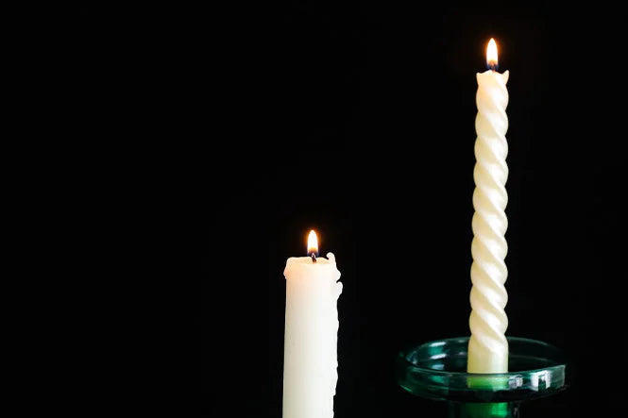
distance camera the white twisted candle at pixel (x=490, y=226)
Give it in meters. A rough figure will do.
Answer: ~0.98 meters
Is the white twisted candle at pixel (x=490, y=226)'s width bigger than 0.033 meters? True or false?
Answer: false
